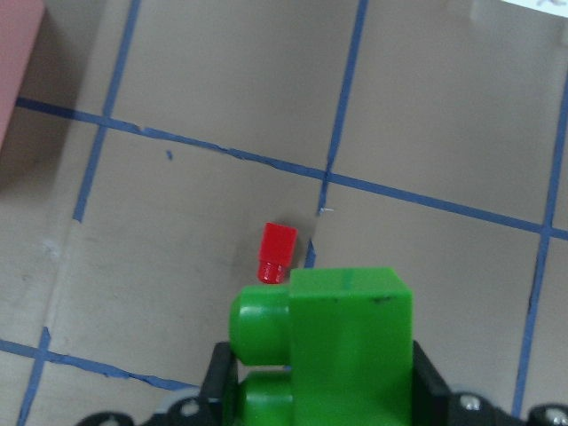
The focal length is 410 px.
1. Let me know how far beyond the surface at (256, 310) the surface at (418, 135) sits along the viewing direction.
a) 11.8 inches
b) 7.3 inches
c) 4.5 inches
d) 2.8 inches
a
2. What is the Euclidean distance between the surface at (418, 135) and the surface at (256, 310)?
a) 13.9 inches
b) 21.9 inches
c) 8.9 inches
a
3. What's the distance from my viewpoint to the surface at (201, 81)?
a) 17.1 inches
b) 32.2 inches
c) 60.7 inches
a
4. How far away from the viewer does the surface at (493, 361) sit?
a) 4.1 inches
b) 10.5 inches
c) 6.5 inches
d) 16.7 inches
d
